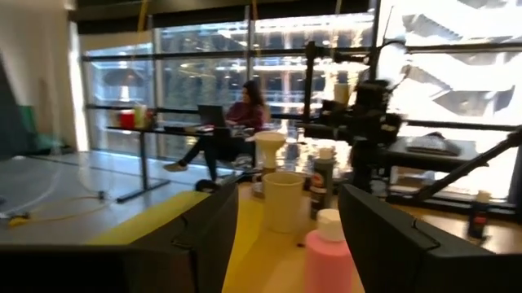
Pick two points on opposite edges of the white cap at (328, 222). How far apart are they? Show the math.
True span ≈ 3.0 cm
Edges: (325, 209), (332, 241)
Span in pixels = √((332 − 325)² + (241 − 209)²) = 33 px
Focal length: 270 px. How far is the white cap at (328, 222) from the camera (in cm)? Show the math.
Distance from the camera = focal length × true span / span in pixels = 270 × 3.0 / 33 = 24.5 cm
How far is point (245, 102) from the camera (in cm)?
300.6
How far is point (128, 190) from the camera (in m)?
3.047
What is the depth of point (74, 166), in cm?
387.4
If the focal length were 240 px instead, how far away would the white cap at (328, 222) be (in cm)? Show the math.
Distance from the camera = focal length × true span / span in pixels = 240 × 3.0 / 33 = 21.8 cm
